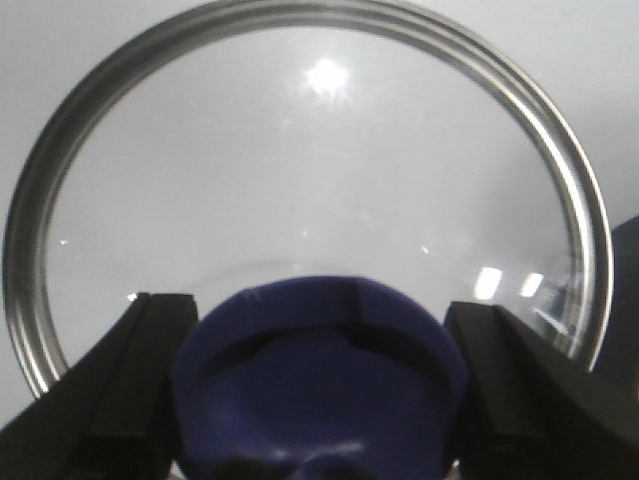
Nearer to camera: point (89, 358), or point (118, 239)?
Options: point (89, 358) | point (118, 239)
point (89, 358)

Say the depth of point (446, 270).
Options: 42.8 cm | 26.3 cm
26.3 cm

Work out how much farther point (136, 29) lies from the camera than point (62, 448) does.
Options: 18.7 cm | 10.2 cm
18.7 cm

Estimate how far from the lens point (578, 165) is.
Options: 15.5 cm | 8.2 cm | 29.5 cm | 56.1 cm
15.5 cm

